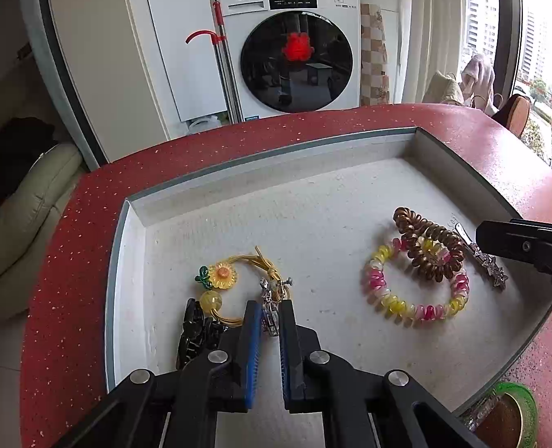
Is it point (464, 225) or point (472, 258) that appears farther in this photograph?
point (464, 225)

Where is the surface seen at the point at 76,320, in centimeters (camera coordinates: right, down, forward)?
(-16.4, 7.6, 14.9)

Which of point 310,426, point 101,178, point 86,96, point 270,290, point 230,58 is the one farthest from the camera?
point 230,58

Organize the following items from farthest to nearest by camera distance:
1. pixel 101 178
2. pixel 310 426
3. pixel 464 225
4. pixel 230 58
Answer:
1. pixel 230 58
2. pixel 101 178
3. pixel 464 225
4. pixel 310 426

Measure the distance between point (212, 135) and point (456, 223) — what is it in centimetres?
29.8

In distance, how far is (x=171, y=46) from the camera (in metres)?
0.78

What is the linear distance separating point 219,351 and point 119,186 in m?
0.28

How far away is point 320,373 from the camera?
71 millimetres

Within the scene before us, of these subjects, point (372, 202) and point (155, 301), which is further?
point (372, 202)

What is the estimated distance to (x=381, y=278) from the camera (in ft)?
0.46

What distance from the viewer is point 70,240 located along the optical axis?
215 mm

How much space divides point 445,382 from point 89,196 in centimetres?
40.4

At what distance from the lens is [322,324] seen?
13.3 centimetres

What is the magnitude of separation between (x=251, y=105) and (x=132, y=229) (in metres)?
1.01

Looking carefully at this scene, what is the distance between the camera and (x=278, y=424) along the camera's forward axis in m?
0.10

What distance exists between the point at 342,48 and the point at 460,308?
1159mm

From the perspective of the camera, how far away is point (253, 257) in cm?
16.3

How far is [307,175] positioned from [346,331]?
141mm

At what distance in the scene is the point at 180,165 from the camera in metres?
0.28

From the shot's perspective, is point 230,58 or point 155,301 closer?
point 155,301

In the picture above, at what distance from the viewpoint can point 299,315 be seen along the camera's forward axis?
0.14 meters

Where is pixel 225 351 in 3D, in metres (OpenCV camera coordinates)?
(-0.018, 0.044, 0.080)

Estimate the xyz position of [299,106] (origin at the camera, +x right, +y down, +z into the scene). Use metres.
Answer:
(0.109, -0.547, 1.084)
